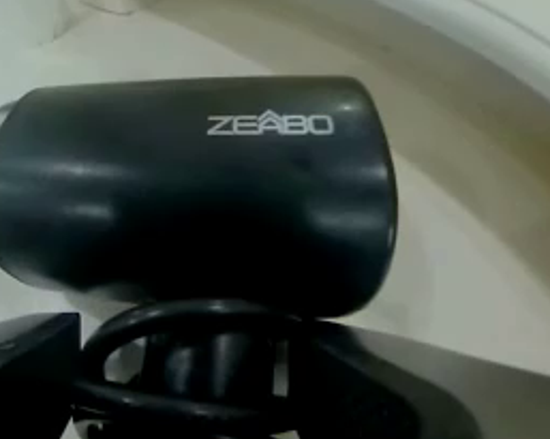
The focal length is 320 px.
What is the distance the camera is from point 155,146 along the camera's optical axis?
0.088 m

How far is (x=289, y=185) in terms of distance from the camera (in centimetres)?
9.1

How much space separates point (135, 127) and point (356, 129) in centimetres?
6.5

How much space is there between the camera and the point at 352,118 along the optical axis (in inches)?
3.87

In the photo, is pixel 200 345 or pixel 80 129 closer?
pixel 80 129

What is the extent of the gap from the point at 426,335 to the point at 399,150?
0.091 m

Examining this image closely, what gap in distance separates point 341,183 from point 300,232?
0.018 meters

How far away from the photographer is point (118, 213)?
0.087 meters

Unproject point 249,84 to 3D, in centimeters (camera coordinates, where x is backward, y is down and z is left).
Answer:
(-8.9, -3.9, 0.6)

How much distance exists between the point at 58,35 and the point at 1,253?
0.797ft

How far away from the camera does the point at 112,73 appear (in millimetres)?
192

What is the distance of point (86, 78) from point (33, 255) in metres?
0.168

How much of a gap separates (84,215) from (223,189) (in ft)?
0.140

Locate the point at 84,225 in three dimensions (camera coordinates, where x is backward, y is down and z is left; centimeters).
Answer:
(-8.6, 0.4, 5.6)

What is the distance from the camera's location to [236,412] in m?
0.089

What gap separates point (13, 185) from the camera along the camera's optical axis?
0.082 metres

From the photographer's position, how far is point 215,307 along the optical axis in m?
0.095

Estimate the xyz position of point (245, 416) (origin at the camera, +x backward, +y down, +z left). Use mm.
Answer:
(-89, 57, 6)

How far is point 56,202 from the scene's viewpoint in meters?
0.083
